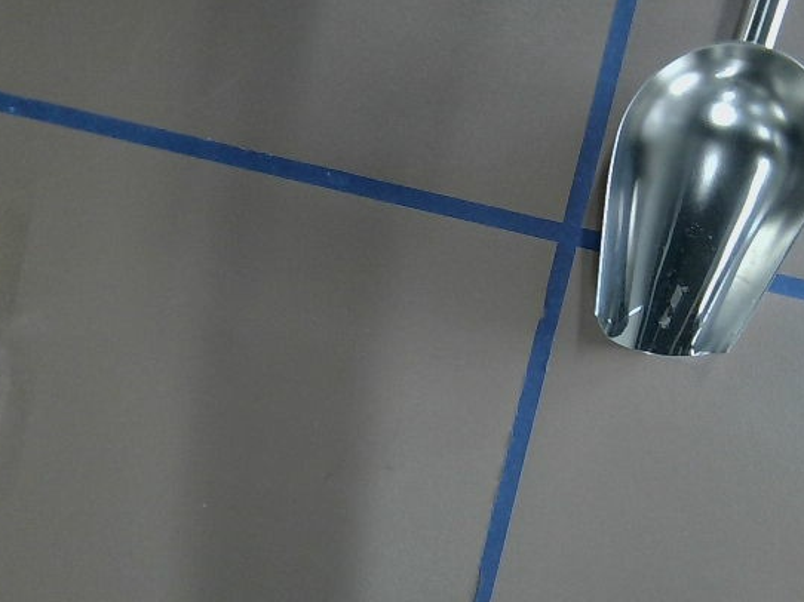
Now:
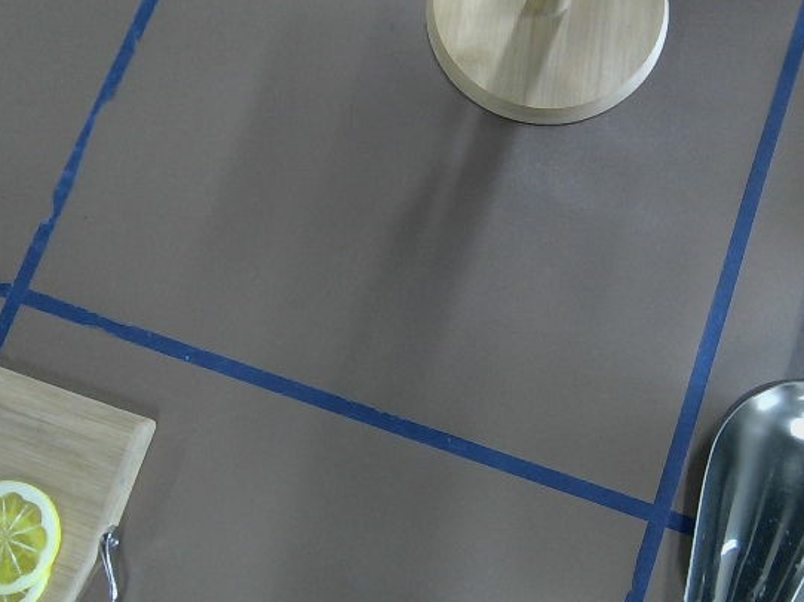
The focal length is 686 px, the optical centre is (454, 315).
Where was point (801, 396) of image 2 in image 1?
[719, 72]
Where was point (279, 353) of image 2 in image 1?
[118, 93]
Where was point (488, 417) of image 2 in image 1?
[370, 144]
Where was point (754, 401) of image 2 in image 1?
[663, 81]
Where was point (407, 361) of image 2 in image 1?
[268, 88]
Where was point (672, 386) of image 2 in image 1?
[579, 87]
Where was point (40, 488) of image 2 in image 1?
out of view
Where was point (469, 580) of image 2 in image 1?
[366, 324]
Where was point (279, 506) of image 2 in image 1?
[147, 267]
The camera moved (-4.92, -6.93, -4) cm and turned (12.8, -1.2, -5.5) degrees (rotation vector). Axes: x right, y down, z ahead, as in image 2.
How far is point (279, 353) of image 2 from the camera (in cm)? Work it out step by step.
In image 1: (118, 93)
Lens distortion: small
Corrected for the turn = (118, 93) rotated by (-12.8, 1.2, 5.5) degrees = (166, 226)
Parallax in y = 226 - 353 = -127 px
Pixels from centre = 226 - 315 = -89 px
Depth = (focal length × move down - pixels from centre × move ahead) / parallax = (686 × (-6.93) - (-89) × (-4)) / (-127) = (-4753.98 - 356) / (-127) = -5109.98 / (-127) = 40.2 cm
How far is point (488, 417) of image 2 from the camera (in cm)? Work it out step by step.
In image 1: (370, 144)
Lens distortion: small
Corrected for the turn = (370, 144) rotated by (-12.8, 1.2, 5.5) degrees = (396, 294)
Parallax in y = 294 - 417 = -123 px
Pixels from centre = 294 - 315 = -21 px
Depth = (focal length × move down - pixels from centre × move ahead) / parallax = (686 × (-6.93) - (-21) × (-4)) / (-123) = (-4753.98 - 84) / (-123) = -4837.98 / (-123) = 39.3 cm
